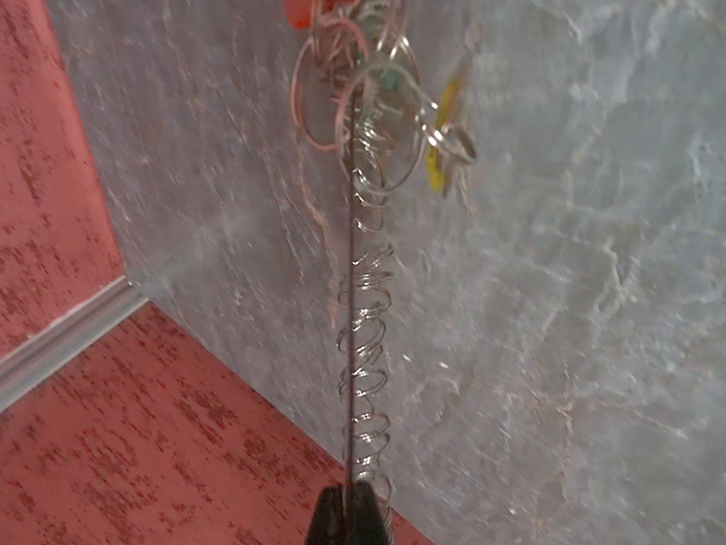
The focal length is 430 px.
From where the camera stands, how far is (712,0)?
13.0cm

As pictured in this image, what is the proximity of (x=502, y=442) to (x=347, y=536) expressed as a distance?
252 millimetres

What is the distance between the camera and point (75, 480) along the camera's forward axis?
482 mm

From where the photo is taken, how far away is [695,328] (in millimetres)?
187

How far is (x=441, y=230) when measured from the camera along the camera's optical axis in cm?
23.2

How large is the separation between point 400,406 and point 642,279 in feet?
0.697

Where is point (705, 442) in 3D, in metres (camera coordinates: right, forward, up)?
(0.160, 0.214, -0.075)

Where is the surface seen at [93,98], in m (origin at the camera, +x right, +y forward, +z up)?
(-0.235, 0.363, 0.141)

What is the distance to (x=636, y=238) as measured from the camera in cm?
17.9

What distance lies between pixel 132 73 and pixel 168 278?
0.779 feet

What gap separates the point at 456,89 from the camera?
0.185m

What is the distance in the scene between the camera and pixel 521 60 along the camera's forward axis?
0.165 meters

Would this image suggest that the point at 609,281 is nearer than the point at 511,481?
Yes

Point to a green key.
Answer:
(390,81)

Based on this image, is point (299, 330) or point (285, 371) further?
point (285, 371)

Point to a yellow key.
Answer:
[442, 136]

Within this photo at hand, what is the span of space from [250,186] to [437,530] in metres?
0.359

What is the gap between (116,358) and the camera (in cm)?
57.2

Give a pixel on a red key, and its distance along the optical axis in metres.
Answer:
(305, 7), 0.199 metres

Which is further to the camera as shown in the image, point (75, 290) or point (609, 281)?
point (75, 290)

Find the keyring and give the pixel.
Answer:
[363,346]
